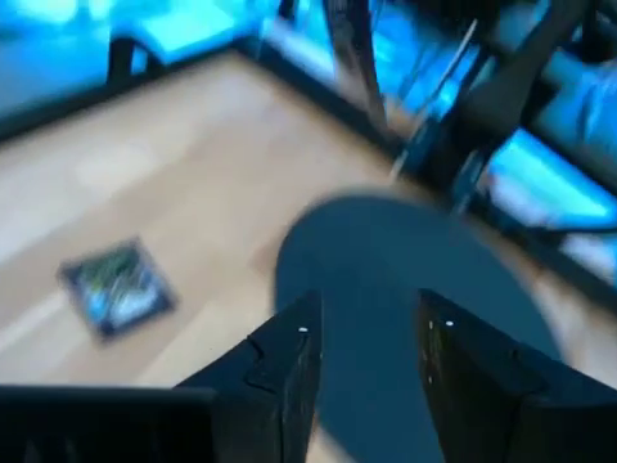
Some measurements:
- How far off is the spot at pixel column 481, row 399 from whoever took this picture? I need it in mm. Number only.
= 66
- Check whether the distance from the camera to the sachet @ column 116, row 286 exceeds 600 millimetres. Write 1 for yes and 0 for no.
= 0
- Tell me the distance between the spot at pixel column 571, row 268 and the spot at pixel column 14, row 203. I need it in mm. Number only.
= 704
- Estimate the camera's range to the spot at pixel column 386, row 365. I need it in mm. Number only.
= 399
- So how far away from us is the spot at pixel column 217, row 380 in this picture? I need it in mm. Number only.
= 61
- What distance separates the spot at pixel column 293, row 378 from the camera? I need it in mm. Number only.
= 74
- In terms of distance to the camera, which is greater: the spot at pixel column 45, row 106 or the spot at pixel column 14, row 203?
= spot at pixel column 45, row 106
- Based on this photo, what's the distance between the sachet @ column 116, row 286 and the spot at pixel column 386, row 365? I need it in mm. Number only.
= 255
